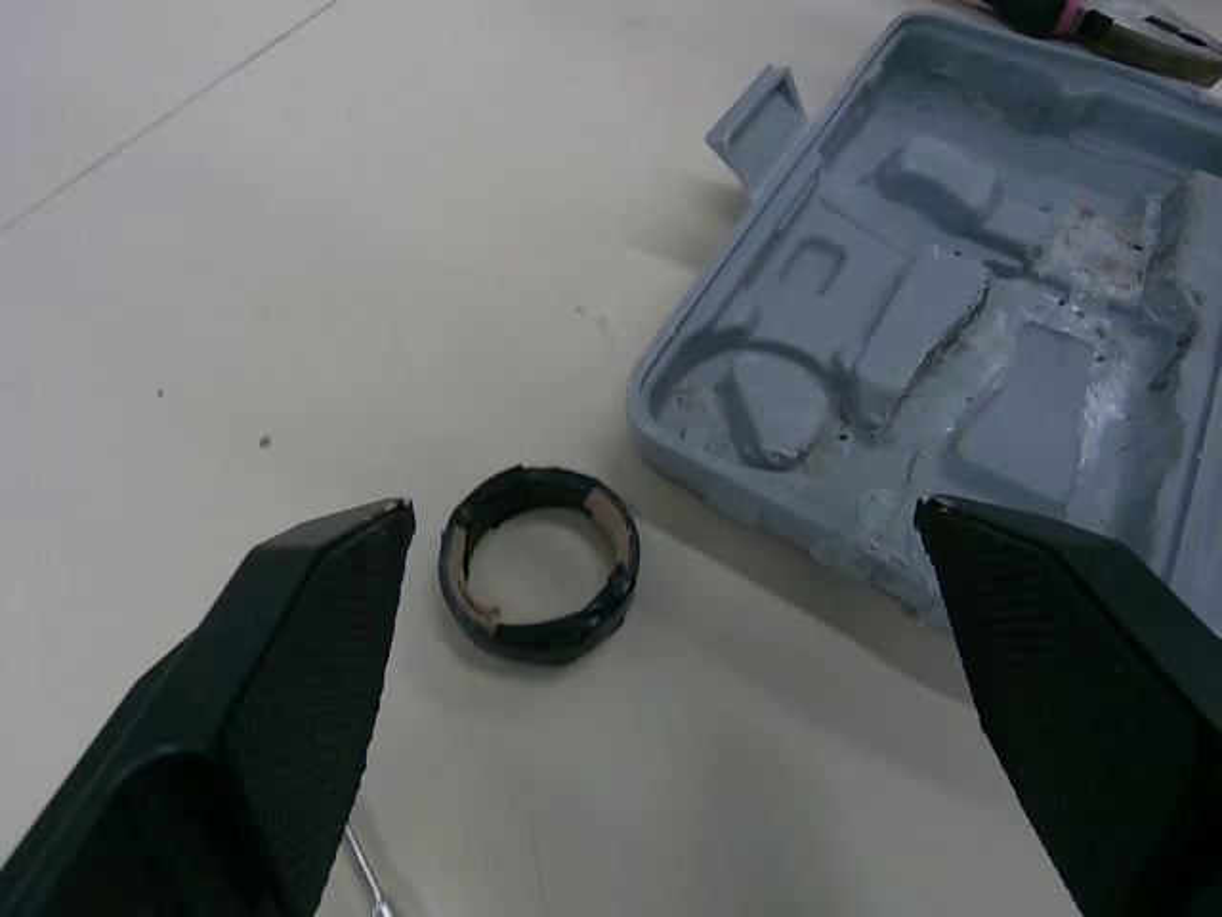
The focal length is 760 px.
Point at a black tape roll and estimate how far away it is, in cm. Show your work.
Location: (558, 640)
Edge pixels: (442, 545), (635, 583)
Span in the image = sqrt((635 - 442)**2 + (583 - 545)**2) = 197 px
Real span ~ 4.0 cm
Depth = focal length * real span / span in the image = 760 * 4.0 / 197 = 15.4 cm
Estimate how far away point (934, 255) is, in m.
0.192
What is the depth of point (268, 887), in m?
0.063
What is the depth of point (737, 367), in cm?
17.8
